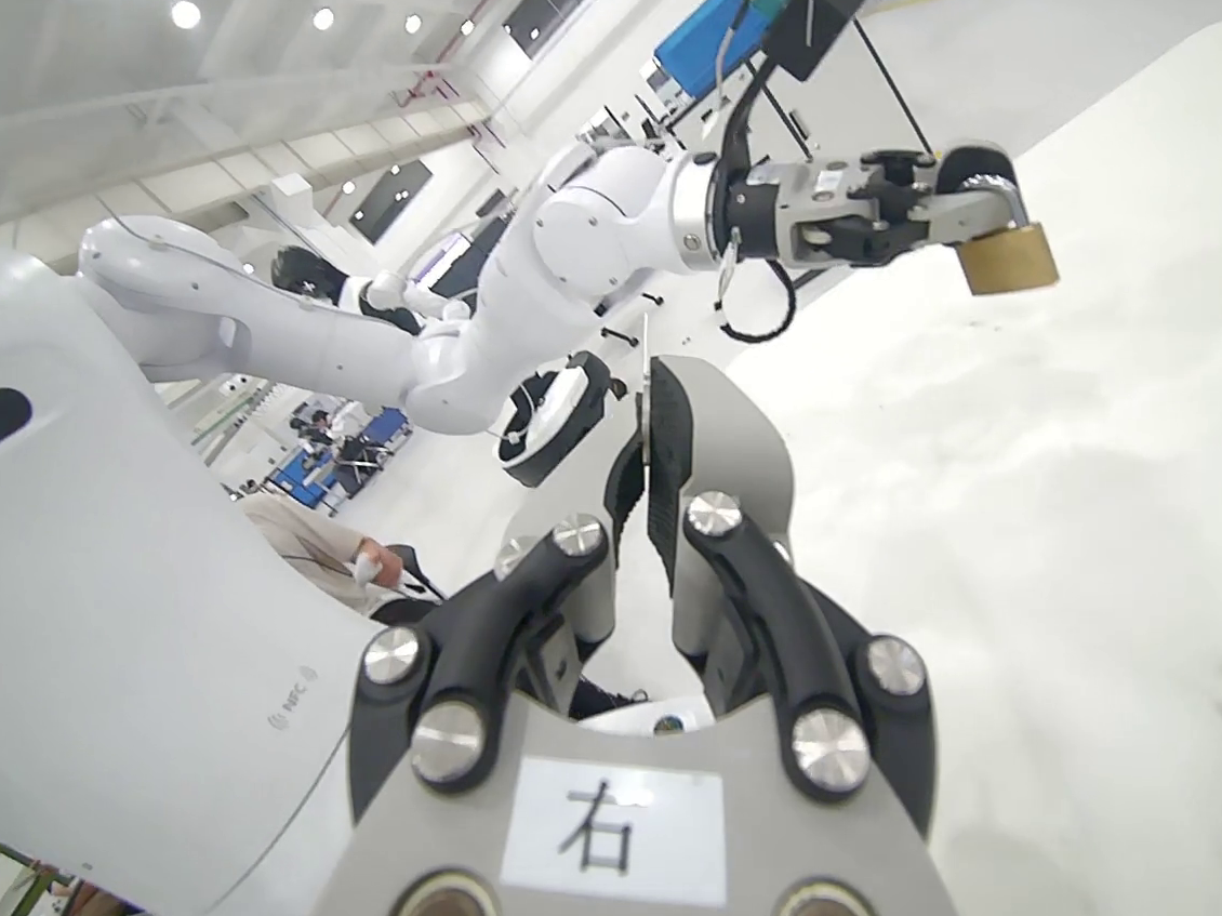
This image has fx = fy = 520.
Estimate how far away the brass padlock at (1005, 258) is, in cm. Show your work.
True span ≈ 3.2 cm
Edges: (997, 233), (1017, 293)
Apparent span = √((1017 − 997)² + (293 − 233)²) = 63 px
Distance from the camera = focal length × true span ÷ apparent span = 520 × 3.2 ÷ 63 = 26.4 cm
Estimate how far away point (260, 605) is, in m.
0.339
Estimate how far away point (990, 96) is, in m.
2.262
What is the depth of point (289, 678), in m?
0.326
